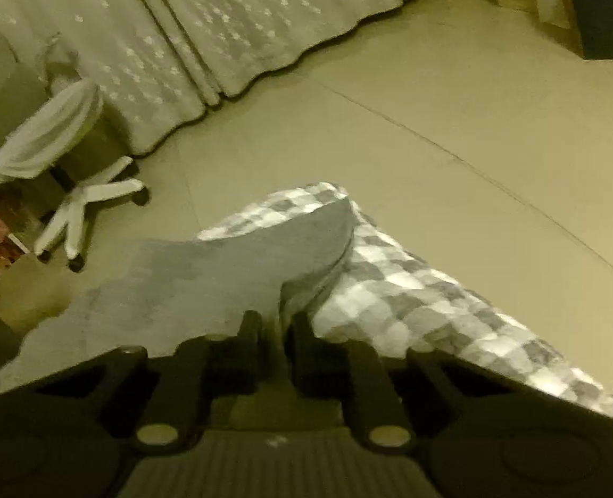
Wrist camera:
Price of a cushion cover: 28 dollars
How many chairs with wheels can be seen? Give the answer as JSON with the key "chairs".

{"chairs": 1}

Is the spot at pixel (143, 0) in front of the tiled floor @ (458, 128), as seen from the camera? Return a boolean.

False

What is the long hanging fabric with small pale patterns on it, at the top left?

A curtain

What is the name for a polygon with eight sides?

A polygon with eight sides is called an octagon.

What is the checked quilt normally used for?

Keeping warm in bed

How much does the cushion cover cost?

28 dollars

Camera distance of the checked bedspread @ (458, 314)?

About 17.1 cm.

